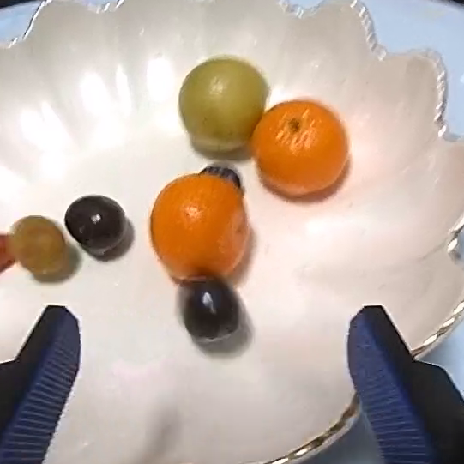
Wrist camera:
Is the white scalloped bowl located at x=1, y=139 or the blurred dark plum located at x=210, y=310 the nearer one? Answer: Should be the blurred dark plum.
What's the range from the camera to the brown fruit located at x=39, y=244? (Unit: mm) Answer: Roughly 225 mm.
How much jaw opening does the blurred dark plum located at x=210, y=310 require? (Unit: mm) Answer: It measures about 23 mm.
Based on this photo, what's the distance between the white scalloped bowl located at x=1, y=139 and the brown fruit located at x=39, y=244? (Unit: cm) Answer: About 9.5 cm apart.
